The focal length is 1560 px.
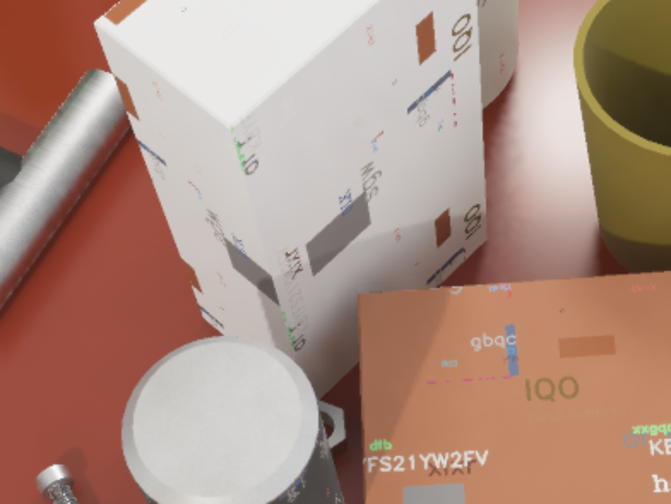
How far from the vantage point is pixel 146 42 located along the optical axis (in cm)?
42.8

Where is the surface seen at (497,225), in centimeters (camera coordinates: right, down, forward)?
(6.1, -1.0, 58.7)

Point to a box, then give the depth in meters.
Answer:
(649, 436), 0.478 meters

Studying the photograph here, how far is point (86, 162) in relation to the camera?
60.0 cm

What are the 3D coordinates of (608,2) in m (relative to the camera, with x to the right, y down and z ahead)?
(0.089, -0.081, 0.514)

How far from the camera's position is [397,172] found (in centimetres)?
49.7

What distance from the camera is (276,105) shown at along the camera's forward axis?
420 mm

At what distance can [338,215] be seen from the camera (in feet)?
1.588

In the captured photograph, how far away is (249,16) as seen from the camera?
1.408ft

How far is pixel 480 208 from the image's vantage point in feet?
1.844

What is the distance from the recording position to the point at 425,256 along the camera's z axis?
551mm
